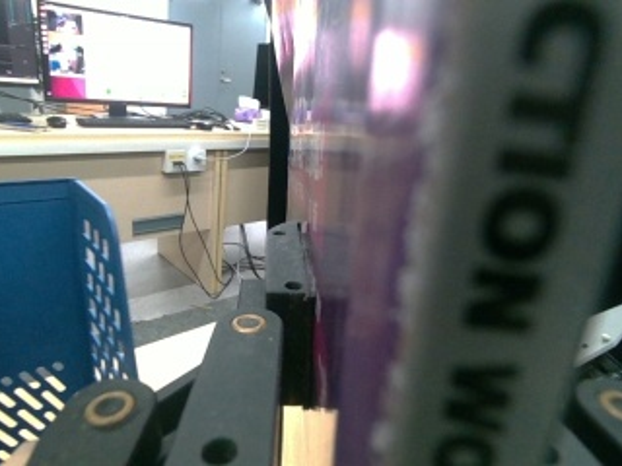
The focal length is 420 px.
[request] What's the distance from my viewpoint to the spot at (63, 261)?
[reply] 27.4 centimeters
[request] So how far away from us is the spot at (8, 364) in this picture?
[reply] 26.9 centimeters
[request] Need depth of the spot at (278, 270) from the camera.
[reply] 9.9 centimeters
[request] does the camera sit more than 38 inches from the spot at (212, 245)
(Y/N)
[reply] Y
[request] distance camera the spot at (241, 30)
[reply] 442.8 centimeters
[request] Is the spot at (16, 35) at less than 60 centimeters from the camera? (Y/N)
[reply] N
